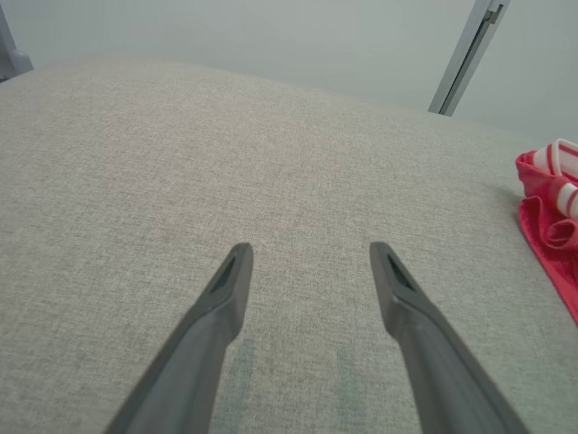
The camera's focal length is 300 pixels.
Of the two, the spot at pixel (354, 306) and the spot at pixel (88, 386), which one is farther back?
The spot at pixel (354, 306).

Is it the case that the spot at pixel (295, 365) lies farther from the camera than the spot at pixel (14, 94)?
No.

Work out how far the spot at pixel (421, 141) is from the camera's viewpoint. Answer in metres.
Roughly 0.303 m.

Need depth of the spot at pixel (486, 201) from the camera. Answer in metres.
Roughly 0.235 m.

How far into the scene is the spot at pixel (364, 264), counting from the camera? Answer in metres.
Roughly 0.175 m.

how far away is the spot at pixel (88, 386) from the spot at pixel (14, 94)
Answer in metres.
Roughly 0.314 m.

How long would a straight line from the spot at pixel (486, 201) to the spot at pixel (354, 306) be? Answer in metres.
Roughly 0.168 m.

